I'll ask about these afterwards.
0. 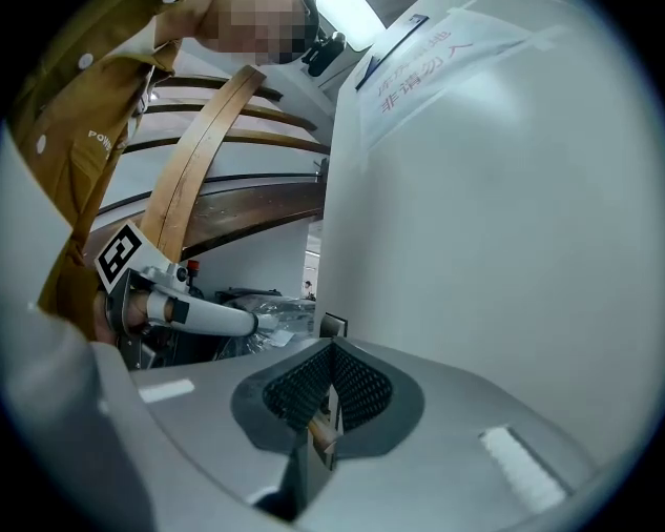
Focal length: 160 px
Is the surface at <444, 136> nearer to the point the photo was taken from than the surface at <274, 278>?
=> yes
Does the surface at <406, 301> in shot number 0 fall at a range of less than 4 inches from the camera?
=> no
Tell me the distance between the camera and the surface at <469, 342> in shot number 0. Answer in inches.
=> 3.4 inches
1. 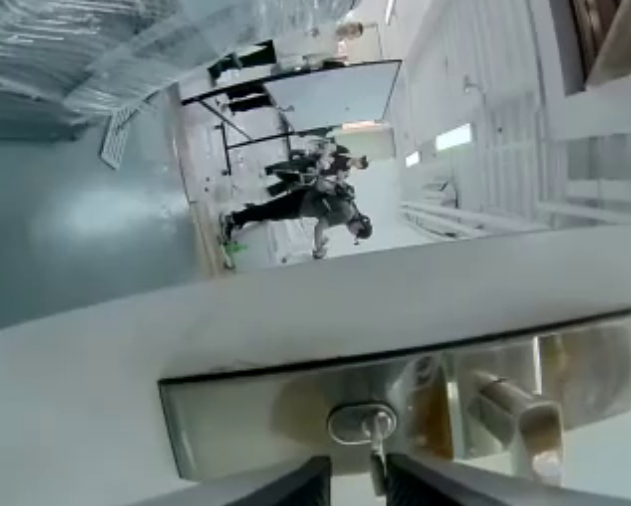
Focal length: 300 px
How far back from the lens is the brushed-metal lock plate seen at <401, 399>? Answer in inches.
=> 5.5 inches
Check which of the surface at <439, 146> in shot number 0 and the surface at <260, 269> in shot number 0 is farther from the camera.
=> the surface at <260, 269> in shot number 0
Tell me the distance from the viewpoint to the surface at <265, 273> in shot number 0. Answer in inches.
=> 83.7 inches
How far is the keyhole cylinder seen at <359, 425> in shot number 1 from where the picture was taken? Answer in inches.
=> 5.4 inches
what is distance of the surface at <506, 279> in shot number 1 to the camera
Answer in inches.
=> 5.9 inches
